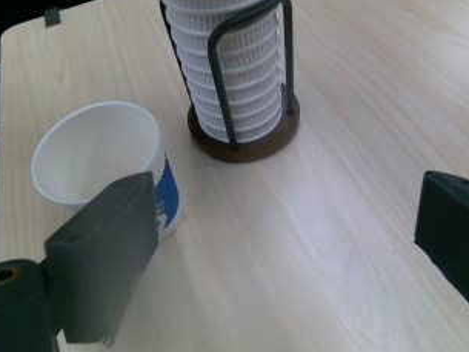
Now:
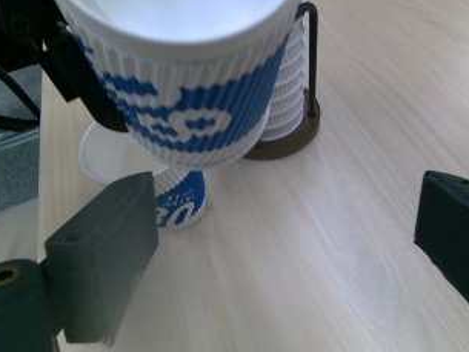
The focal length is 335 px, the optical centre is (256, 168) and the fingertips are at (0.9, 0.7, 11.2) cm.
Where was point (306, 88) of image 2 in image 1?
[284, 83]
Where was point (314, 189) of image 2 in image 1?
[295, 193]
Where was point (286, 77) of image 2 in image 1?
[261, 74]
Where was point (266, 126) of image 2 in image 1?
[242, 127]
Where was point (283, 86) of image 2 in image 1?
[259, 85]
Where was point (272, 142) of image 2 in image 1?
[250, 143]
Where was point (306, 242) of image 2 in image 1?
[288, 249]
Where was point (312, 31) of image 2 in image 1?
[287, 23]
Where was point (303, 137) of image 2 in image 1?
[282, 137]
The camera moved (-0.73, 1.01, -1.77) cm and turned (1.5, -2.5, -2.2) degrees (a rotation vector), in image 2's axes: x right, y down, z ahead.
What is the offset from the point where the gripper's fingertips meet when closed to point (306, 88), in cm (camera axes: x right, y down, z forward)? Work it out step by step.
In image 1: (284, 83)
Lens distortion: small
Without the rotation = (284, 83) rotated by (-1.5, 2.5, 2.2) degrees = (302, 93)
Disparity in y = 93 − 88 = 5 px, too small to triangulate
Estimated depth ≈ 34.3 cm
Right of the camera = (x − centre x) × depth / focal length = (306 − 256) × 34.3 / 335 = 5.1 cm
Down from the camera = (y − centre y) × depth / focal length = (88 − 168) × 34.3 / 335 = -8.2 cm
From the fingertips = (right, down, depth) − fingertips = (5.1, -8.2, 34.3) − (0.9, 0.7, 11.2) = (4.2, -8.9, 23.1) cm
Between the fingers? no
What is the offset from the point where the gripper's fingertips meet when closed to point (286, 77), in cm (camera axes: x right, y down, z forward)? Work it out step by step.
In image 1: (261, 74)
Lens distortion: small
Without the rotation = (261, 74) rotated by (-1.5, 2.5, 2.2) degrees = (279, 84)
Disparity in x = 279 − 286 = -7 px, too small to triangulate
Estimated depth ≈ 26.3 cm
Right of the camera = (x − centre x) × depth / focal length = (286 − 256) × 26.3 / 335 = 2.4 cm
Down from the camera = (y − centre y) × depth / focal length = (77 − 168) × 26.3 / 335 = -7.1 cm
From the fingertips = (right, down, depth) − fingertips = (2.4, -7.1, 26.3) − (0.9, 0.7, 11.2) = (1.5, -7.8, 15.1) cm
Between the fingers? no
